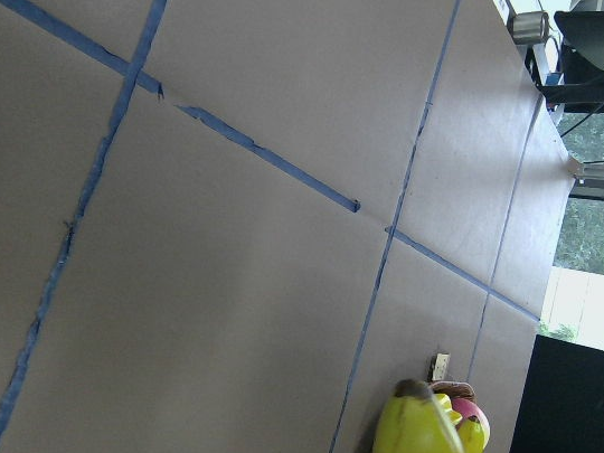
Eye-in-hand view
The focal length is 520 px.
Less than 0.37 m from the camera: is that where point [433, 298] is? no
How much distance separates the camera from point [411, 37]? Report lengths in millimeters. 620
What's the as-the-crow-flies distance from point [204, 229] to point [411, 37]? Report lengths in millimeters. 371
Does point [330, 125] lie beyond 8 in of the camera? yes
